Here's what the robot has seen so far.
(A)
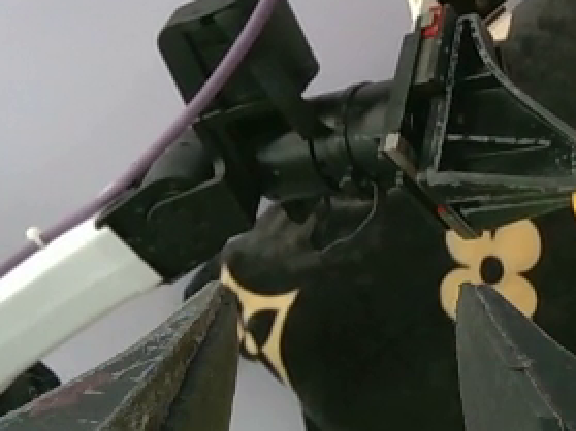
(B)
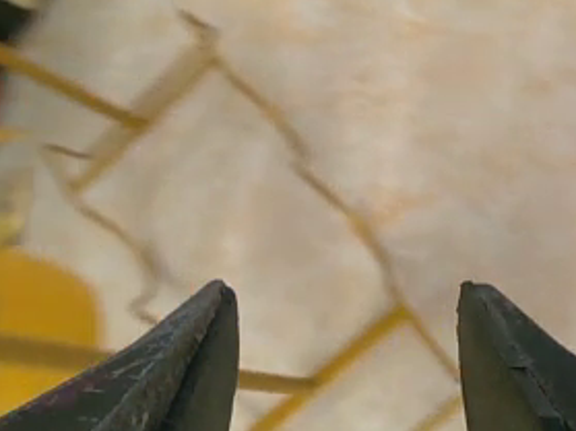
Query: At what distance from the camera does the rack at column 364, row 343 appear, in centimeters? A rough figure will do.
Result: Looks like 51 centimeters.
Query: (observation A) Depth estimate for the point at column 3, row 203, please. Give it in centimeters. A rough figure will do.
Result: The camera is 86 centimeters from the point at column 3, row 203.
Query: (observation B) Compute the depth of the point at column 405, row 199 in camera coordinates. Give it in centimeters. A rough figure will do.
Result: Around 52 centimeters.
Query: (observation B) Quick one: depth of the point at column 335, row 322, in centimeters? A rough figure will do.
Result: Roughly 53 centimeters.
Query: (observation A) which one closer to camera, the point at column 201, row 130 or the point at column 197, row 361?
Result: The point at column 197, row 361, it seems.
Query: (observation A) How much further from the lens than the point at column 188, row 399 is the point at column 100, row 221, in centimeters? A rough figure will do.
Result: Approximately 36 centimeters.
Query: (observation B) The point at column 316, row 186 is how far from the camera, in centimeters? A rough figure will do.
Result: Around 56 centimeters.
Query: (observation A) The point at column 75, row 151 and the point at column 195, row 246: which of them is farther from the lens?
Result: The point at column 75, row 151 sits farther back.
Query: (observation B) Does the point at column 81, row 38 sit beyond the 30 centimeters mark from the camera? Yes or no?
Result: Yes
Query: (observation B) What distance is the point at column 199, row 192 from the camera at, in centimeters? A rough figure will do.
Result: It's roughly 61 centimeters from the lens.
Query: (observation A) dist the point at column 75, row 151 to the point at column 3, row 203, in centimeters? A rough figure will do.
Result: Just about 9 centimeters.
